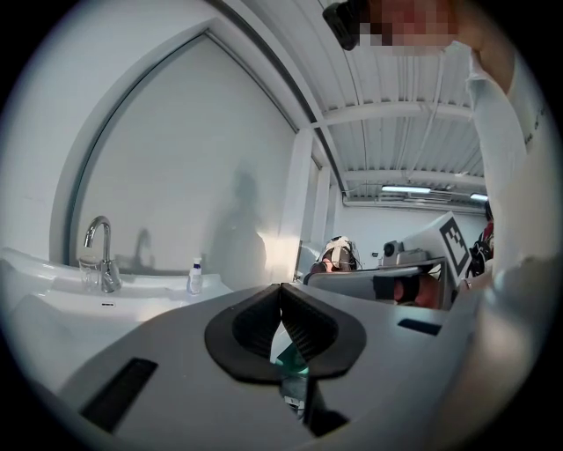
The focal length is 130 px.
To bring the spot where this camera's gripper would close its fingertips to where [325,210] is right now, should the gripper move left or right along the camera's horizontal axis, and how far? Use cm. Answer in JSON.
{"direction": "right", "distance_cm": 74.8}

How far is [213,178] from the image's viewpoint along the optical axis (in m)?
0.727

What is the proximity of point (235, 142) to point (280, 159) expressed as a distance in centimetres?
58.1

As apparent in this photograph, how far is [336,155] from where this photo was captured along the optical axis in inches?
81.74

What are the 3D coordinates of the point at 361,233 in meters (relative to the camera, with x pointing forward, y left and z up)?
(3.554, -2.361, -0.305)

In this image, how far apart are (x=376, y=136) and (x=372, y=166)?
0.871 metres

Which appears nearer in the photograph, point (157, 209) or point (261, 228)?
point (157, 209)

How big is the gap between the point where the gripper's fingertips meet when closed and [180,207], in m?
0.719

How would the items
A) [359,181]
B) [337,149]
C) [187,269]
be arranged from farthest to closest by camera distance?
[359,181]
[337,149]
[187,269]

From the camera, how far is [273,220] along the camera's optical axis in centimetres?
127.7

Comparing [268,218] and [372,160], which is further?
[372,160]

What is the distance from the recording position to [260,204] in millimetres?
1113

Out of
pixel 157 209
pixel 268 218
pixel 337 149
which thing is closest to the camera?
pixel 157 209

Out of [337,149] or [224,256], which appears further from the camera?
[337,149]

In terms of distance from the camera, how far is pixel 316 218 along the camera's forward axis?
2227mm

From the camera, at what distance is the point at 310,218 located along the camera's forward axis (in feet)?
6.992

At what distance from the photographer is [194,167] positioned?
623 millimetres

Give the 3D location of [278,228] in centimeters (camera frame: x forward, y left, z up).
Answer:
(136.9, 2.7, -5.2)

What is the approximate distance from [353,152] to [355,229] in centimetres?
231.9

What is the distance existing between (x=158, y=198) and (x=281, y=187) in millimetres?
1088

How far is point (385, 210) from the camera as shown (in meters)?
3.311

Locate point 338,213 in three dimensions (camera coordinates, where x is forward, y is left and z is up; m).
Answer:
(3.086, -1.400, 0.244)

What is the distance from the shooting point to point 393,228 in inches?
123.17

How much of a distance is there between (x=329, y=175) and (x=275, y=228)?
1.632m

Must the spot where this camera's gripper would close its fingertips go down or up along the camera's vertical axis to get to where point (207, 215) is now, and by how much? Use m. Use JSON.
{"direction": "up", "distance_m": 0.102}

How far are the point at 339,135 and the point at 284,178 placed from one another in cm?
135.6

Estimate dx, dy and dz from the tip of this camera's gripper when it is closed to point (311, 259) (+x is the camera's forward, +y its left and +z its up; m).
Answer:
(2.026, -0.506, -0.546)
